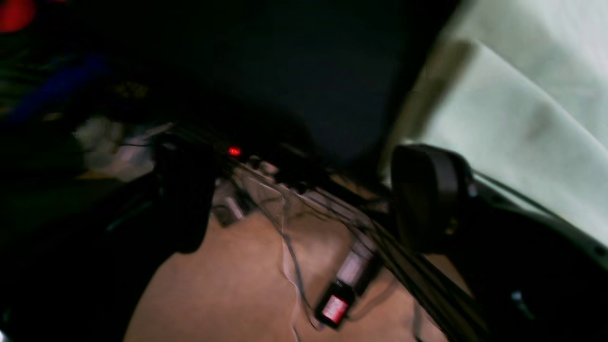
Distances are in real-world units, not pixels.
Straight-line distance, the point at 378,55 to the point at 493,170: 10 cm.
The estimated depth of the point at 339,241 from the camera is 97 cm.
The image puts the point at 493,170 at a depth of 17 cm.
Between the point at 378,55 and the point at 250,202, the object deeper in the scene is the point at 250,202.
